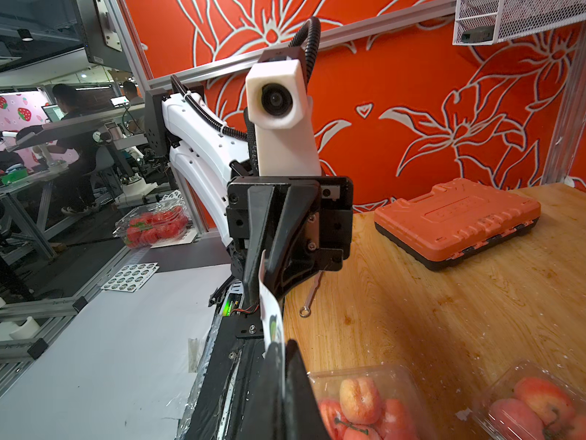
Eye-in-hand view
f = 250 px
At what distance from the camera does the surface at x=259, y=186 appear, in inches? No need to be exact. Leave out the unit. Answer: 7
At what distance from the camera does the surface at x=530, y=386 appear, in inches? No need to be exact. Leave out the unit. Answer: 11
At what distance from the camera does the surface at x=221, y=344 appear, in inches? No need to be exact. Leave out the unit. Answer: 17
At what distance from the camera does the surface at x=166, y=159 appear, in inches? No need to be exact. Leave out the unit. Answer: 18
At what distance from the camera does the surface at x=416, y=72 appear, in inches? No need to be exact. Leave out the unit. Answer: 24
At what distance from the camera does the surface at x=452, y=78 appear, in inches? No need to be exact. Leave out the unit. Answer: 24
